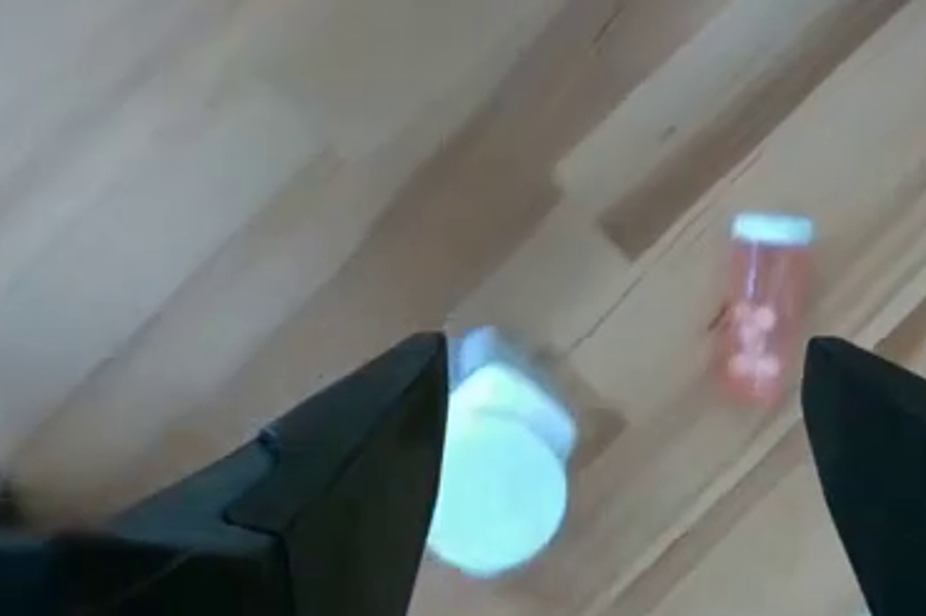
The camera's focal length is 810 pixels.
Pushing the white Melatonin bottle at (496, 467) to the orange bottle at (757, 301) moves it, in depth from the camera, farther
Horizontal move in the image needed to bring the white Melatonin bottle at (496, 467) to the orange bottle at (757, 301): right.
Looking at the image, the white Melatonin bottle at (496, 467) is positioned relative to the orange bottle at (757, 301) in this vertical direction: down.
